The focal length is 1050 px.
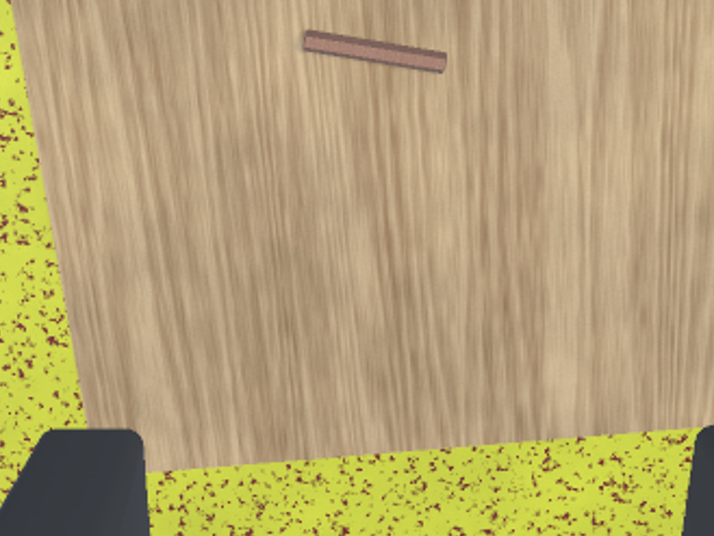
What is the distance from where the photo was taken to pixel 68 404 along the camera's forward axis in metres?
0.41

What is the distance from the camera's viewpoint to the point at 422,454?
0.43 m

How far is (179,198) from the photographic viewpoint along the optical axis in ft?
1.26

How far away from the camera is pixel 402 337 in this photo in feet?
1.35

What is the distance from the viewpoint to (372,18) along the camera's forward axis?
0.36m

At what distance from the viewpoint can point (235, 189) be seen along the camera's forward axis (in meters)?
0.38

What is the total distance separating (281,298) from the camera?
40.1cm
